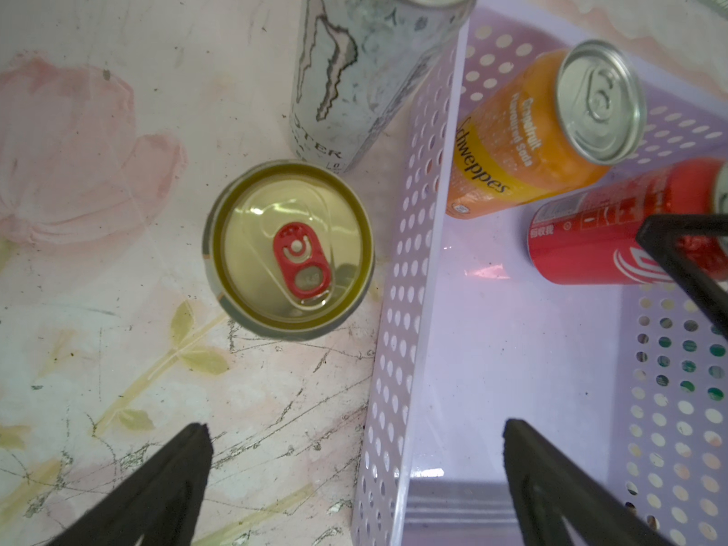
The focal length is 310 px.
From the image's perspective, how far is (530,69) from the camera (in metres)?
0.15

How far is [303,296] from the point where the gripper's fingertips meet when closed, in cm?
4.5

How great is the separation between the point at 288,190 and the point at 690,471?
34.3 cm

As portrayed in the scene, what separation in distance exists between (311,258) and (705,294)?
0.18 m

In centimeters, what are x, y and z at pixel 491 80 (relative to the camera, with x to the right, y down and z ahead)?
(9.0, -12.8, 21.7)

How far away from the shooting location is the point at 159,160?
0.19 meters

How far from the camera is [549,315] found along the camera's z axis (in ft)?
0.90

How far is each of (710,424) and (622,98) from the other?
0.776 feet

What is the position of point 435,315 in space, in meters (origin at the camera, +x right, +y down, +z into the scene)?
(0.055, 0.031, 0.243)

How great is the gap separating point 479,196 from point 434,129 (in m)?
0.05

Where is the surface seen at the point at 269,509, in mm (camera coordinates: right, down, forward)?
(-64, 148, 206)

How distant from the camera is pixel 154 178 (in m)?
0.19

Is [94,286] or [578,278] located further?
[578,278]

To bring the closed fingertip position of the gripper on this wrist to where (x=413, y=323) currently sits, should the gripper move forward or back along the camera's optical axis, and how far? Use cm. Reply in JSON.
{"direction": "forward", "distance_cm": 6.4}

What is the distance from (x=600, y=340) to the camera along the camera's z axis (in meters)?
0.29

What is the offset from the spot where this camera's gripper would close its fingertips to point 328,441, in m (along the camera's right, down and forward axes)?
(-0.023, 0.063, 0.122)

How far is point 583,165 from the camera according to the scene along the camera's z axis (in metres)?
0.14

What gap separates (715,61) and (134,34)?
1.904 ft

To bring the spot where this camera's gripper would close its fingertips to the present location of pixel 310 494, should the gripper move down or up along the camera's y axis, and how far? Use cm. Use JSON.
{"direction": "down", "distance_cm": 9.5}

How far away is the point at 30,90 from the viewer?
0.17 m

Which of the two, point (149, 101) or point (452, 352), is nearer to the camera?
point (149, 101)

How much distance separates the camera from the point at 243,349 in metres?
0.20

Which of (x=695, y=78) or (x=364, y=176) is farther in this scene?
(x=695, y=78)

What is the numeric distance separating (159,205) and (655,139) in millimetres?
379

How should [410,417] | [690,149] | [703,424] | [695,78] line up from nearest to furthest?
[410,417]
[703,424]
[690,149]
[695,78]

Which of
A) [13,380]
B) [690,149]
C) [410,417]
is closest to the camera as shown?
[410,417]

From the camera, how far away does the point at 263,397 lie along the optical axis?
0.678ft
